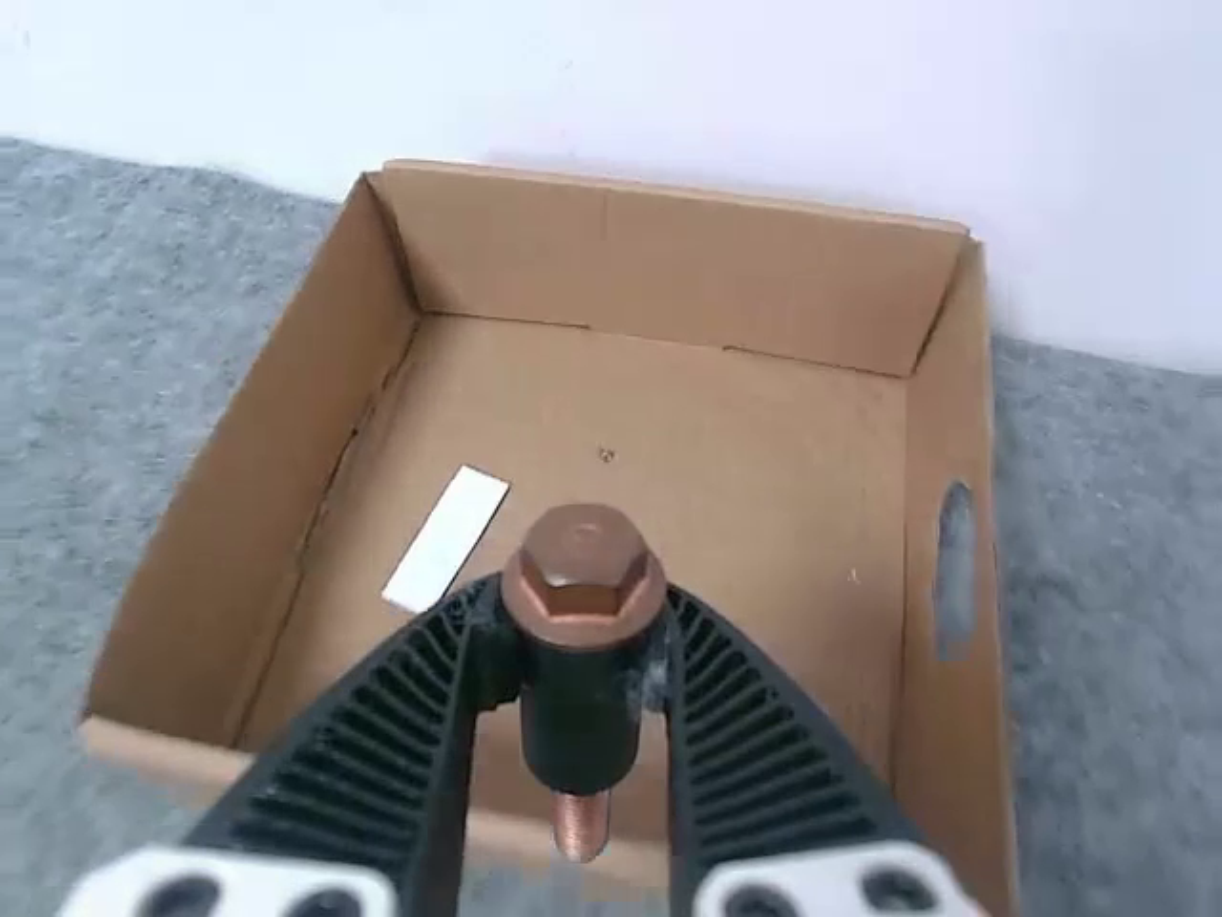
If you measured from the camera, would the bolt or the label be closer? The bolt
Identify the one closer to the camera: the cardboard box or the black sleeve. The black sleeve
For my lab report, what is the width of the label? 18 millimetres
From the bolt @ (583, 570), how far is the label @ (443, 537)? 174 millimetres
How long is the label please? 53 millimetres
